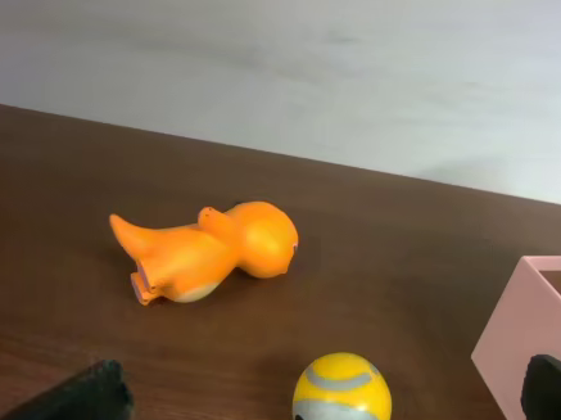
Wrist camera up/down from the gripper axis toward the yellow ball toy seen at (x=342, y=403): Down.
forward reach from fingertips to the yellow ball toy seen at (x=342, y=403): 0.090 meters.
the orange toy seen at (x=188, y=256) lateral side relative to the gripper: Left.
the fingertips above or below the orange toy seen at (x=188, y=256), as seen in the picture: Below.
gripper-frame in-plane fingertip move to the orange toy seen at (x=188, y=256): 0.104 meters to the left, 0.078 meters down.
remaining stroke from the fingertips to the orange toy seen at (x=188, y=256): 0.196 meters.
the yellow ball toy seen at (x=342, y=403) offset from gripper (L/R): 0.007 meters to the right.
